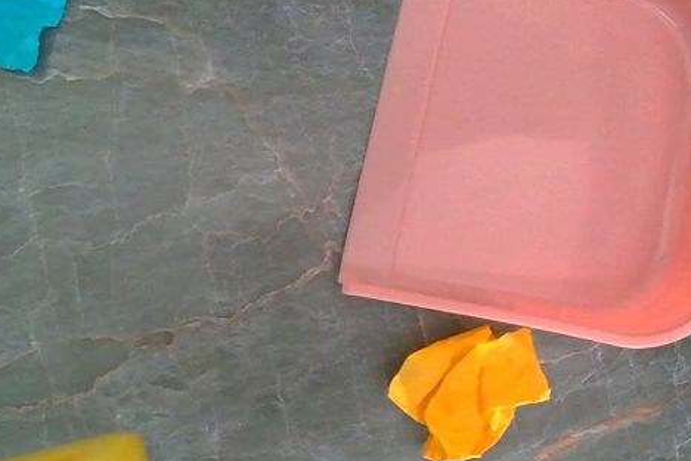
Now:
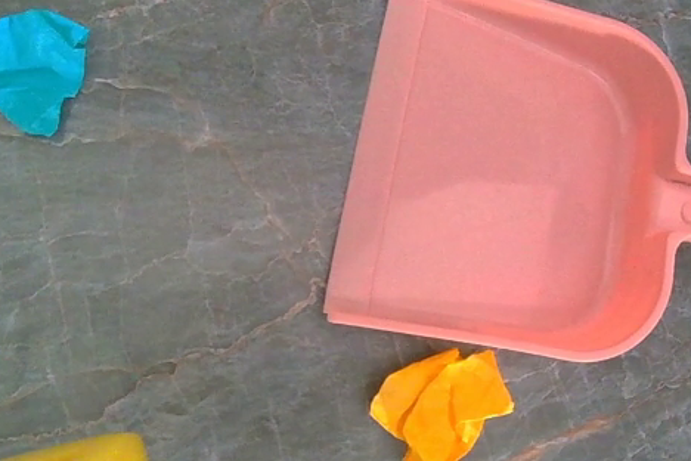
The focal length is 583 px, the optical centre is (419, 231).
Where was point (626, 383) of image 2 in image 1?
[677, 368]
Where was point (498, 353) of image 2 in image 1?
[534, 332]
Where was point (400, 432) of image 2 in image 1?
[422, 416]
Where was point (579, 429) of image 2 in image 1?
[621, 417]
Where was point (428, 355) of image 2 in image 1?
[456, 332]
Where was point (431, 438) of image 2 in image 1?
[456, 424]
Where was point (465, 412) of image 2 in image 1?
[496, 398]
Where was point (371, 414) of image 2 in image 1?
[389, 395]
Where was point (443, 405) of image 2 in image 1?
[471, 389]
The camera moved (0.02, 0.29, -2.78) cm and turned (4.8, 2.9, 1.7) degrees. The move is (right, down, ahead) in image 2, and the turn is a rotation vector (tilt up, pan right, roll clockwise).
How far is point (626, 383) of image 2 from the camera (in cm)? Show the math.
Same point in image 1: (677, 368)
Lens distortion: small
With the camera's turn undone = (677, 368) rotated by (-4.8, -2.9, -1.7) degrees = (652, 410)
Shift in y = 410 − 383 = 27 px
Pixels from centre = 410 − 231 = 179 px
Depth = (focal length × move down − pixels from centre × move ahead) ÷ shift = (583 × 0.29 − 179 × (-2.78)) ÷ 27 = (169.07 − (-497.62)) ÷ 27 = 666.69 ÷ 27 = 24.7 cm
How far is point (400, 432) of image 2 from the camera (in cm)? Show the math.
Same point in image 1: (422, 416)
Lens distortion: small
With the camera's turn undone = (422, 416) rotated by (-4.8, -2.9, -1.7) degrees = (399, 472)
Shift in y = 472 − 432 = 40 px
Pixels from centre = 472 − 231 = 241 px
Depth = (focal length × move down − pixels from centre × move ahead) ÷ shift = (583 × 0.29 − 241 × (-2.78)) ÷ 40 = (169.07 − (-669.98)) ÷ 40 = 839.05 ÷ 40 = 21.0 cm
